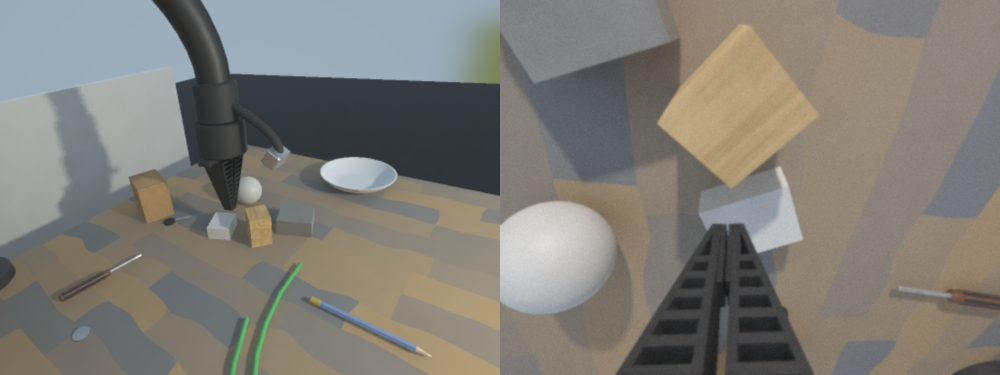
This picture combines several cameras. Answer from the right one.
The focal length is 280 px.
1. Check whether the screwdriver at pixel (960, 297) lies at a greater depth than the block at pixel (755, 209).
Yes
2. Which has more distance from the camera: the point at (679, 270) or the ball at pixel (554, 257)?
The point at (679, 270).
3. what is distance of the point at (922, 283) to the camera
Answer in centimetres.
Maybe 23.3 cm.
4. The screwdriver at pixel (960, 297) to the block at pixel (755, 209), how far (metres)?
approx 0.206 m
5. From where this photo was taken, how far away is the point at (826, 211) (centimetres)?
It's about 18.4 cm away.
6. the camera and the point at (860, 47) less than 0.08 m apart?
No
